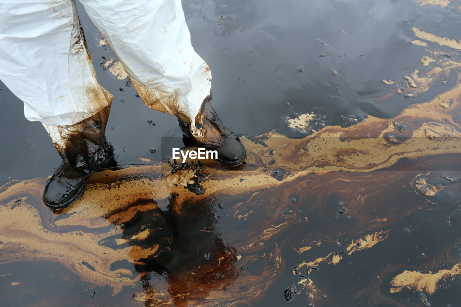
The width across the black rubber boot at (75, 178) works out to 95mm.
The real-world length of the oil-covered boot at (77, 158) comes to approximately 319mm.
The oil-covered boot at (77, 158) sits 841mm from the camera.
